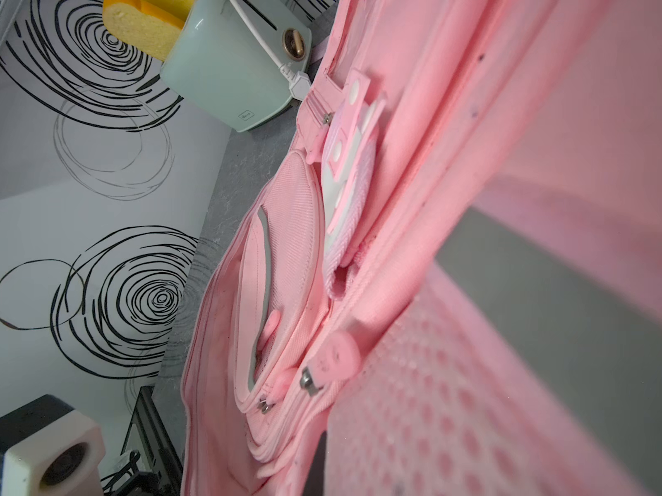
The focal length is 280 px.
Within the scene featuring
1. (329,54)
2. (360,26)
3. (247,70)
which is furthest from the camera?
(247,70)

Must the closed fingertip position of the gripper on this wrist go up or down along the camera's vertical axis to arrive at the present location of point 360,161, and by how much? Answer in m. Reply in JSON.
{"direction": "up", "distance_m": 0.088}

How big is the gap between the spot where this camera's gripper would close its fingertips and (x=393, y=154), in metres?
0.09

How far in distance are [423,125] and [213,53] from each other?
367 millimetres

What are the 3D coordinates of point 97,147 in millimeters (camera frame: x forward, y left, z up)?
(530, 421, 169)

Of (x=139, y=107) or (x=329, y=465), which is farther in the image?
(x=139, y=107)

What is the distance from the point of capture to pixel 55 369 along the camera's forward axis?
1.614ft

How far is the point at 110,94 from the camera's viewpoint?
0.54 m

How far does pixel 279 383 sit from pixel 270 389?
0.037ft

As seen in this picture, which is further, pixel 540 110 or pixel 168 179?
pixel 168 179

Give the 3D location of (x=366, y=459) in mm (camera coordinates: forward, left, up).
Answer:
(63, -8, -46)

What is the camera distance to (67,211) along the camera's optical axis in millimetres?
506

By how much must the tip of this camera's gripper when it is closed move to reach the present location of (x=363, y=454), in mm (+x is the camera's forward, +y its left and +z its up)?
(-30, -2, 6)

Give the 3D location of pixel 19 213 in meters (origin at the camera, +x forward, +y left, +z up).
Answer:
(0.473, 0.495, 0.051)

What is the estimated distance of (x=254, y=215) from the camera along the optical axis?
11.91 inches

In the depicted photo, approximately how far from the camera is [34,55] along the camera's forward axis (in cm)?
47.7

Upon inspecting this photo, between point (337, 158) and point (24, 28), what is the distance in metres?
0.64

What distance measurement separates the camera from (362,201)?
0.389 feet

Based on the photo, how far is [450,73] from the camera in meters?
0.09

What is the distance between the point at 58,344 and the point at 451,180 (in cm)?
67.1

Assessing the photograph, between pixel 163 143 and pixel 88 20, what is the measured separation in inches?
8.08

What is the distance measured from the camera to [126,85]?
21.80 inches

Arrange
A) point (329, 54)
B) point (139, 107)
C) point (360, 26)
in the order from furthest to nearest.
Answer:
point (139, 107) → point (329, 54) → point (360, 26)

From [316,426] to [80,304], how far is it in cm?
59.6

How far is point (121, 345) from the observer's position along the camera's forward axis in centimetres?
55.6

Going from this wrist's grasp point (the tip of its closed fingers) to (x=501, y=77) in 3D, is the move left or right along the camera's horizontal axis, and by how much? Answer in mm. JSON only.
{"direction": "right", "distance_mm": 38}

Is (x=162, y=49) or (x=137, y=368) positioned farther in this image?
(x=137, y=368)
